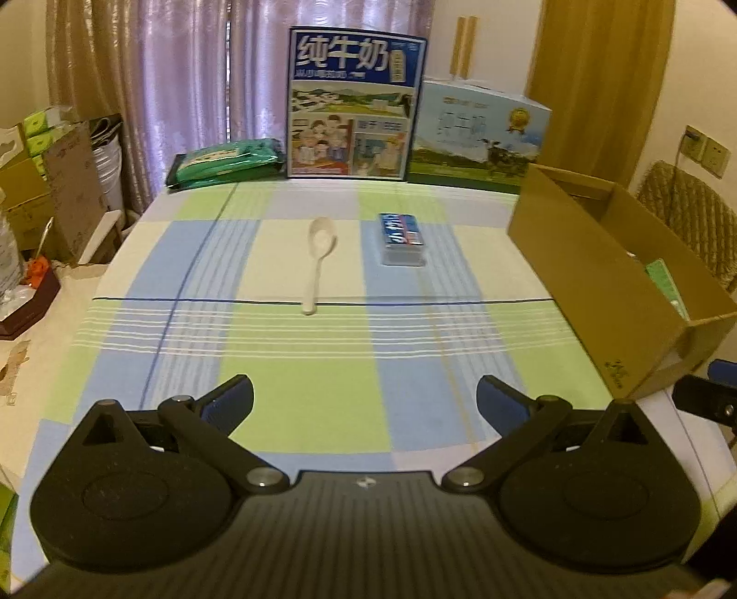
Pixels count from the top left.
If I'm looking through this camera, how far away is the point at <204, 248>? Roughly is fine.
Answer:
Somewhere near 0.42 m.
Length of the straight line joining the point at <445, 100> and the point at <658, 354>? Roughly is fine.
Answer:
They're about 0.51 m apart.
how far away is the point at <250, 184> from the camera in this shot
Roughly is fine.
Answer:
0.57 m or so.
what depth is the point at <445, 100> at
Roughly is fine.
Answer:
Estimated at 0.52 m.
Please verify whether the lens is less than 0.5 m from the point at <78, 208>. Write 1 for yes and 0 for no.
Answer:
0
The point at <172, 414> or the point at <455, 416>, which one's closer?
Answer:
The point at <172, 414> is in front.
